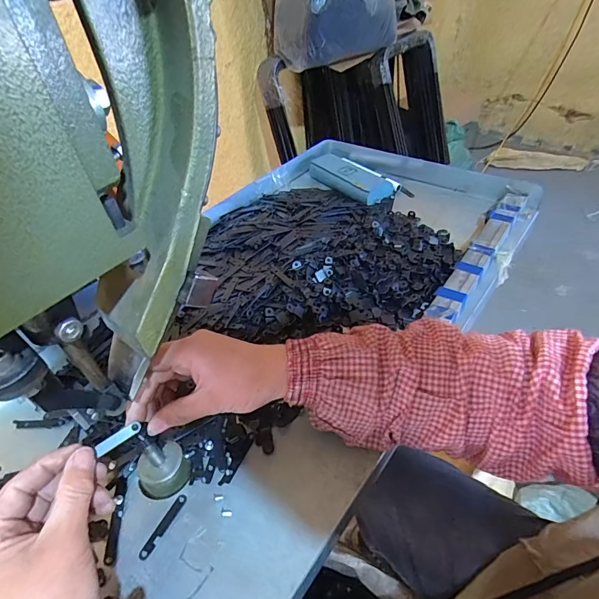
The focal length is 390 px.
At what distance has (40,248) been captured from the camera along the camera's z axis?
6.67 inches

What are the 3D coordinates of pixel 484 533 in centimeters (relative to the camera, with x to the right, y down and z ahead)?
(22.1, 27.9, 47.0)

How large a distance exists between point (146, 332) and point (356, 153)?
2.063 feet

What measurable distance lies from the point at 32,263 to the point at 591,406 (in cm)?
35.5

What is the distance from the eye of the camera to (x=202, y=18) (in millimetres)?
185

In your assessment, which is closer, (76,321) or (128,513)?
(76,321)

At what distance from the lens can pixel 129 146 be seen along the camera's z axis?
0.692 feet

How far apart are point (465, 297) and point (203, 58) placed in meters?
0.37

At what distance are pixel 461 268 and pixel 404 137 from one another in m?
1.43

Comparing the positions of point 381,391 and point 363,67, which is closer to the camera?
point 381,391

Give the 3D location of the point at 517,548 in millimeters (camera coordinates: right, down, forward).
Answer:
(241, 276, 436)

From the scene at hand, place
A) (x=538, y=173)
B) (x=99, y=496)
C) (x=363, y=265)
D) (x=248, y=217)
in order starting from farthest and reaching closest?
(x=538, y=173), (x=248, y=217), (x=363, y=265), (x=99, y=496)

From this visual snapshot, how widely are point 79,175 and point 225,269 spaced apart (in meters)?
0.36

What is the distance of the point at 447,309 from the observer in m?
0.44

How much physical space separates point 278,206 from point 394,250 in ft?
0.72

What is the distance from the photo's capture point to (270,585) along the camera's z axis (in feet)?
0.95

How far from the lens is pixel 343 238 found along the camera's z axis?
1.871 ft

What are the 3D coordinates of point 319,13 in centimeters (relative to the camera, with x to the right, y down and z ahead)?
(5.9, -83.1, 114.7)

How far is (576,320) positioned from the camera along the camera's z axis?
63.78 inches

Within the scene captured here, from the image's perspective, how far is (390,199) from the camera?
0.66 metres

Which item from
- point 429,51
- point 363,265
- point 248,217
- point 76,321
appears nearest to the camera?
point 76,321

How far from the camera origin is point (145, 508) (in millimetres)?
338

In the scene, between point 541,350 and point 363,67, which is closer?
point 541,350
